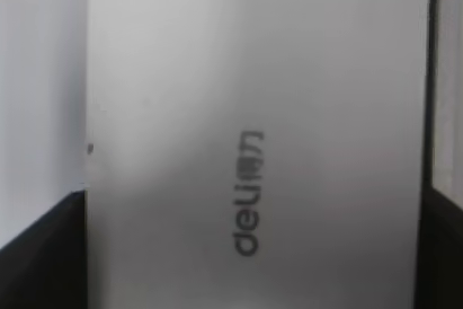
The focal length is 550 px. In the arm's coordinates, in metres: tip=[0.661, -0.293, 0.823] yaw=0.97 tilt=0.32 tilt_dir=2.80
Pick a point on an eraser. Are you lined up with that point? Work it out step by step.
Eraser: pixel (252, 85)
Going straight down, the gripper lands at: (249, 225)
Offset right in the image ≈ 0.002 m
Offset up in the image ≈ 0.032 m
Image right, in the arm's axes = (cos(yaw), sin(yaw)) = (cos(0.97), sin(0.97)) = (0.565, 0.825)
Image up, in the arm's axes = (-sin(yaw), cos(yaw)) = (-0.825, 0.565)
Move = offset right · image right + offset up · image up = 0.002 · (0.565, 0.825) + 0.032 · (-0.825, 0.565) = (-0.025, 0.020) m
Goal = tip + move = (0.661, -0.293) + (-0.025, 0.020) = (0.636, -0.273) m
Distance to move = √((-0.025)² + 0.020²) = 0.032 m
Lined up (within 0.02 m)? 0.032 ≥ 0.02, so no
